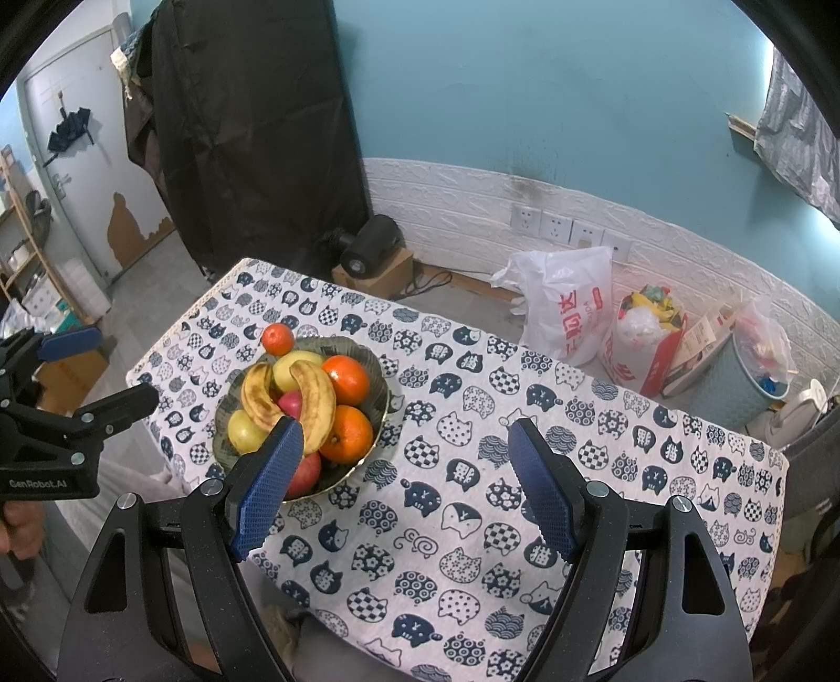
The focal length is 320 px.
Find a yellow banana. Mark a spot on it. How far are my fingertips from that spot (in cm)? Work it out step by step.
Where the fingertips would meet: at (408, 429), depth ≈ 12.9 cm
Yellow banana: at (316, 387), depth ≈ 32.2 cm
Ahead = object depth - fingertip depth = 32.2 - 12.9 = 19.3 cm
Right of the fingertips ≈ -9.3 cm
Down from the fingertips ≈ 1.2 cm
Distance = √(ahead² + right² + down²) = √(19.3² + (-9.3)² + 1.2²) = 21.5 cm
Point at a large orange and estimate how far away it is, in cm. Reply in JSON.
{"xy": [348, 444], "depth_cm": 31.8}
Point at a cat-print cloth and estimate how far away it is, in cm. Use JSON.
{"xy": [424, 560], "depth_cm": 27.3}
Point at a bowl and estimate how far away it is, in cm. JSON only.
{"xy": [374, 408], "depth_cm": 36.9}
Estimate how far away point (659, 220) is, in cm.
55.6
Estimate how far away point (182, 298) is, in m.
1.374
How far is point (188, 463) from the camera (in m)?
0.357
